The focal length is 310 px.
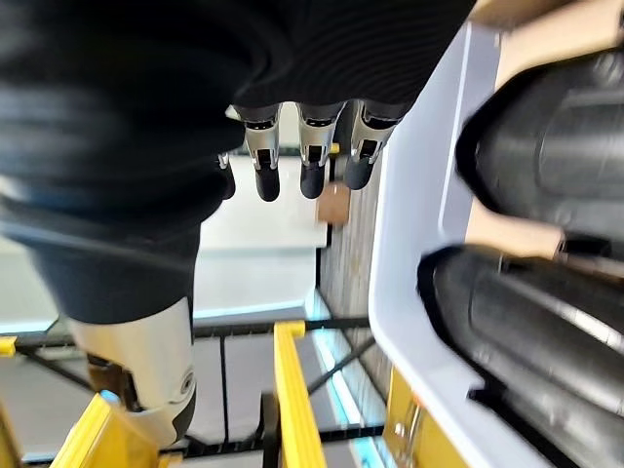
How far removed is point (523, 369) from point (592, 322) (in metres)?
0.057

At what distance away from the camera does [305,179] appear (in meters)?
0.186

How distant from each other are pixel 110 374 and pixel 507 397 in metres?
0.271

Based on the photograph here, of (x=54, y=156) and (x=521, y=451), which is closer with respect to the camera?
(x=54, y=156)

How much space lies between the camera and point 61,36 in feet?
0.130

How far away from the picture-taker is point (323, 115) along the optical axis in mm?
125

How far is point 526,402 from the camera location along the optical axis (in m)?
0.223

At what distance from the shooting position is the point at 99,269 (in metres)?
0.060

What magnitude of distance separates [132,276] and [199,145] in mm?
30

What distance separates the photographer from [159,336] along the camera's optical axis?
74mm

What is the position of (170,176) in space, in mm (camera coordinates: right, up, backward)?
(-24, 13, -57)

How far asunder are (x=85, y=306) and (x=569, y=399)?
27.8cm

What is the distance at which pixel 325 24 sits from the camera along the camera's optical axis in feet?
0.186

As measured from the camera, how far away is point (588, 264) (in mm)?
209

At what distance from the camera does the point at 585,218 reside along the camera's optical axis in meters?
0.201

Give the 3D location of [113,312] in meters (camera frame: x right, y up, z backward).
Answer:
(-0.039, -0.013, -0.066)

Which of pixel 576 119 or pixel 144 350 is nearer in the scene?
pixel 144 350

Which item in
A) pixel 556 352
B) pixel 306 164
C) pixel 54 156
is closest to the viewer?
pixel 54 156

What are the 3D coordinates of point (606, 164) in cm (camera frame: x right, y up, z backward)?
(18.9, 5.2, -18.6)

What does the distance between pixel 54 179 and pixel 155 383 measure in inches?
2.16

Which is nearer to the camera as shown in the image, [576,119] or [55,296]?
[55,296]

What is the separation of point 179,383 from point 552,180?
0.864ft

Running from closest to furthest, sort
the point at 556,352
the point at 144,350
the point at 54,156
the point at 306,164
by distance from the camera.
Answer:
the point at 54,156
the point at 144,350
the point at 306,164
the point at 556,352
